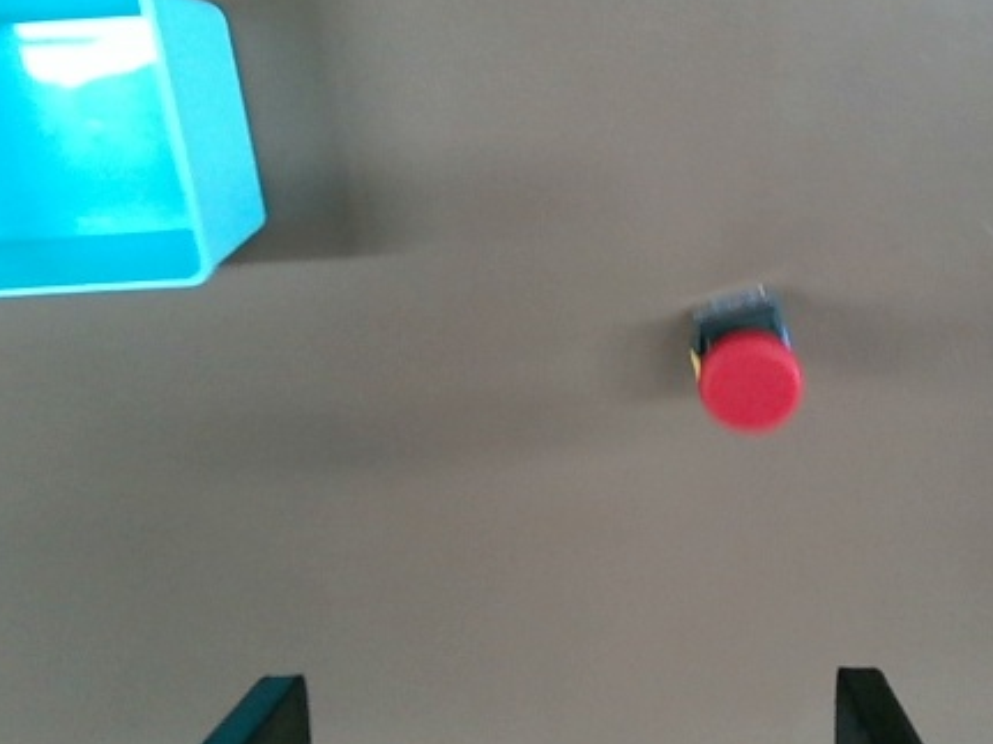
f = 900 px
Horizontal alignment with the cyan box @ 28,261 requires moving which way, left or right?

left

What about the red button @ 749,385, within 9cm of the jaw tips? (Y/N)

N

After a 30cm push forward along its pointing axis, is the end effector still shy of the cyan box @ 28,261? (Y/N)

N

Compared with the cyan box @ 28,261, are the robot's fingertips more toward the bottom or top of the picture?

bottom

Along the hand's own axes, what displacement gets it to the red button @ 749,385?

right by 5.3cm, then up by 3.6cm, then forward by 17.3cm

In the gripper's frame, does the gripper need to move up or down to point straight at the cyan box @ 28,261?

up

